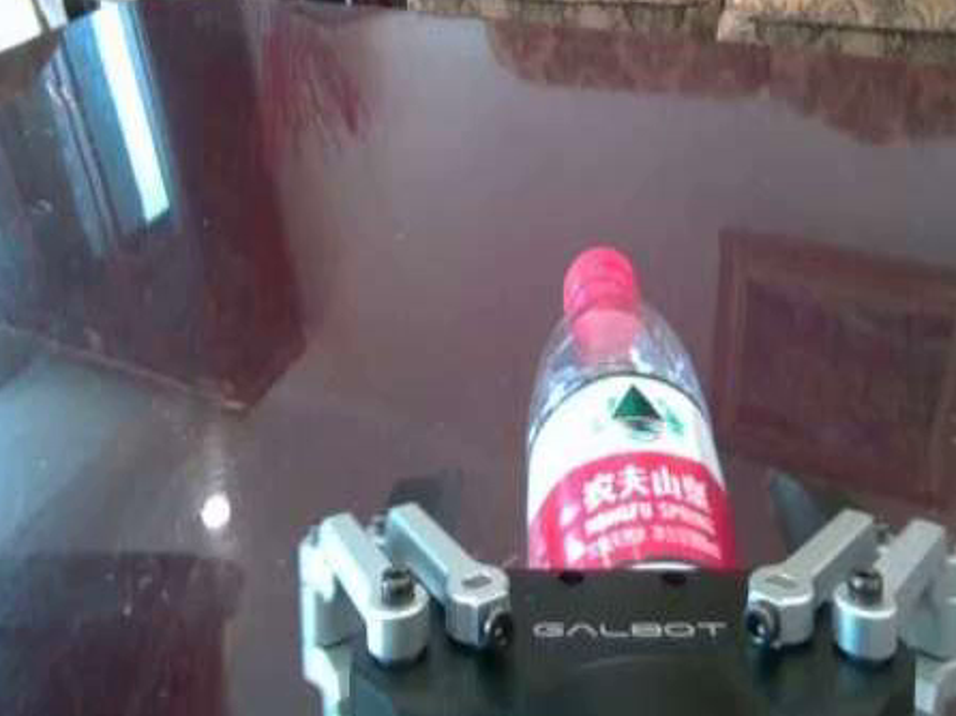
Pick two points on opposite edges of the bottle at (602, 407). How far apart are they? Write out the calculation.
Real size ≈ 5.4 cm
Edges: (532, 409), (703, 406)
Apparent size = √((703 − 532)² + (409 − 406)²) = 171 px
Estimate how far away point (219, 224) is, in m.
0.427
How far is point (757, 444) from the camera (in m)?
0.288
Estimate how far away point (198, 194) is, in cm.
45.6
